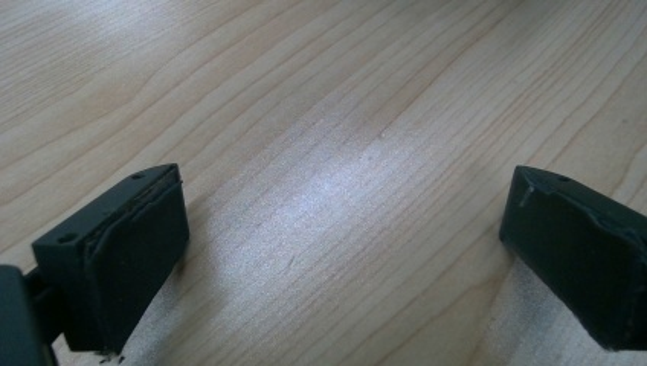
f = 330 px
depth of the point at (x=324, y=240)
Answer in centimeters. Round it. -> 10 centimeters
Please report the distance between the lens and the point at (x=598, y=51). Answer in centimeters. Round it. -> 13 centimeters
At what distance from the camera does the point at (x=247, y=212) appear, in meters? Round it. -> 0.10 meters
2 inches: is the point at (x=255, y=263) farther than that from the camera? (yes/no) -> Yes
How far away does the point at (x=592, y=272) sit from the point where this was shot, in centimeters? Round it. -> 6 centimeters
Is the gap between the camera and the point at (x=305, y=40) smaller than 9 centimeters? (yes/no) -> No
